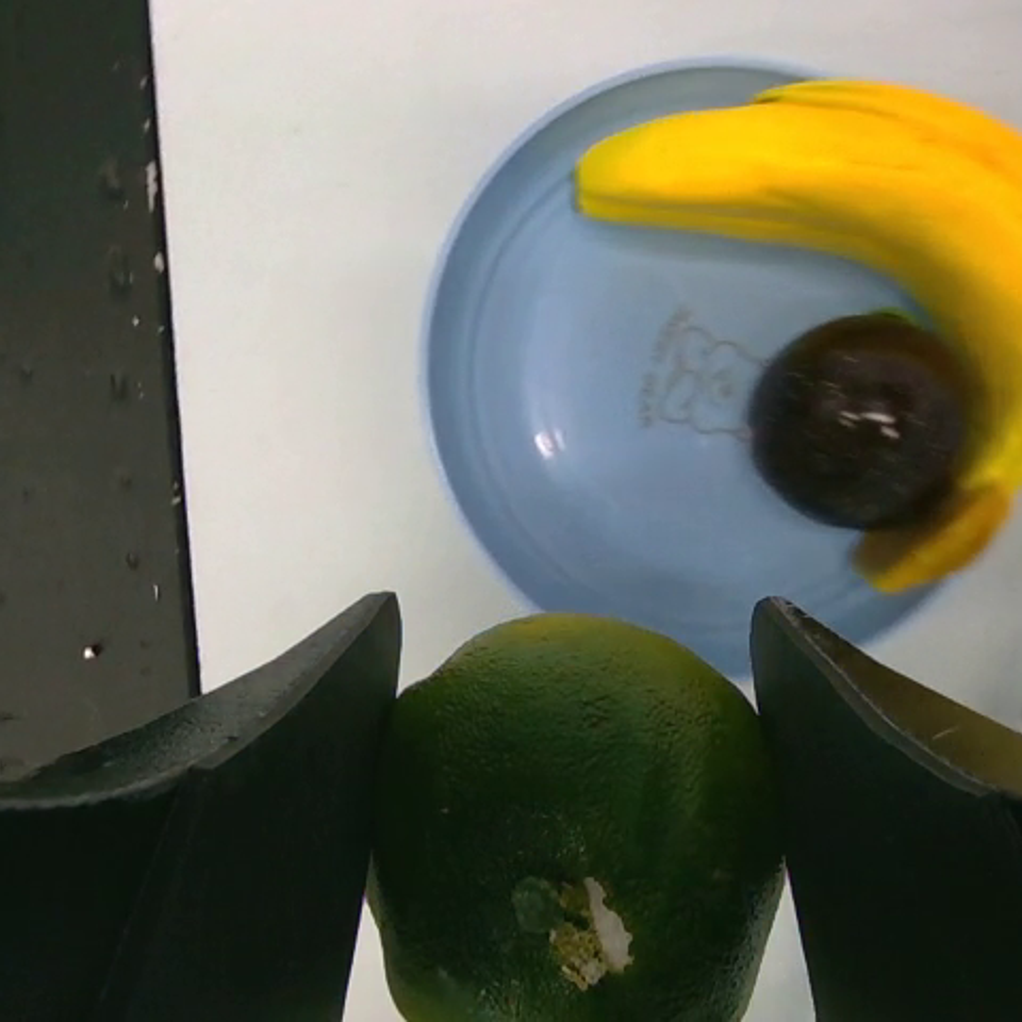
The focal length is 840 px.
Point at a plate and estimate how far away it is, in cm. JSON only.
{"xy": [597, 352], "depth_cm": 28.2}
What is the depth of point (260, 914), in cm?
8.5
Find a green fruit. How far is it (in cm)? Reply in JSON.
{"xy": [578, 863], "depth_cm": 10.4}
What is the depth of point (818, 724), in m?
0.108
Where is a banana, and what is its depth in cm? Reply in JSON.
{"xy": [899, 179], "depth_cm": 21.7}
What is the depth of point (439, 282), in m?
0.256
